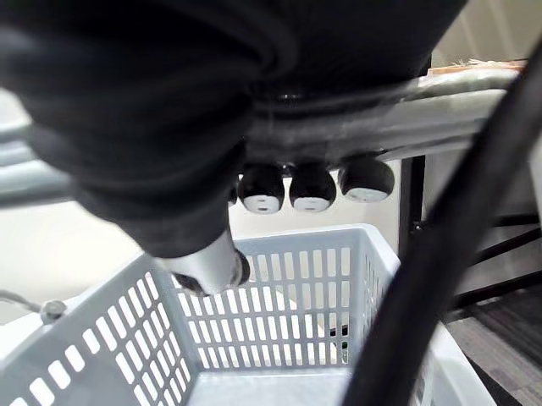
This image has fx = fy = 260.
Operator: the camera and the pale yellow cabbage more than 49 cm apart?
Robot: No pale yellow cabbage in view, so I can't say.
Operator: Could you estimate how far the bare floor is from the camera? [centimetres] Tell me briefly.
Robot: The bare floor lies at roughly 30.8 cm from the camera.
